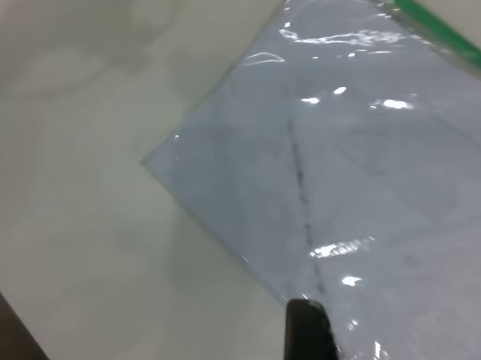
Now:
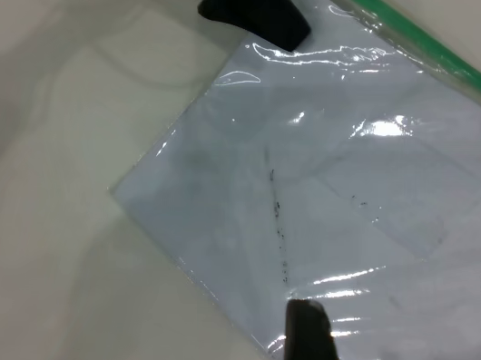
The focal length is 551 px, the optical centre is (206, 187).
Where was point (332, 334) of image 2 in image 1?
[351, 288]
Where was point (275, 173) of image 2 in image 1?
[298, 145]
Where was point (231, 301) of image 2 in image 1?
[258, 260]
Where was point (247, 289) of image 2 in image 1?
[272, 249]
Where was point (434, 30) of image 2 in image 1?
[446, 16]
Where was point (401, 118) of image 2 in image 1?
[416, 95]
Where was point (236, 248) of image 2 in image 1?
[262, 212]
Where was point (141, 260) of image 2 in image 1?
[172, 224]
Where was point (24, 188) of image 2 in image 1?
[59, 158]
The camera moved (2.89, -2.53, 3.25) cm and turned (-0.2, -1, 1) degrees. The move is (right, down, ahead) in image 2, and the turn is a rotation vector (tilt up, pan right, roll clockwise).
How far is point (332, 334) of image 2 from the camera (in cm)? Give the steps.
Same point in image 1: (351, 288)
Lens distortion: small
Corrected for the turn = (351, 288) rotated by (0.2, 1, -1) degrees = (363, 284)
Parallax in y = 284 - 334 = -50 px
Pixels from centre = 284 - 187 = 97 px
Depth = (focal length × move down - pixels from centre × move ahead) / parallax = (551 × (-2.53) - 97 × 3.25) / (-50) = (-1394.03 - 315.25) / (-50) = -1709.28 / (-50) = 34.2 cm
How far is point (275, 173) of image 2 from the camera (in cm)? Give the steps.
Same point in image 1: (298, 145)
Lens distortion: small
Corrected for the turn = (298, 145) rotated by (0.2, 1, -1) degrees = (307, 141)
Parallax in x = 307 - 275 = 32 px
Pixels from centre = 307 - 206 = 101 px
Depth = (focal length × move right - pixels from centre × move ahead) / parallax = (551 × 2.89 - 101 × 3.25) / 32 = (1592.39 - 328.25) / 32 = 1264.14 / 32 = 39.5 cm
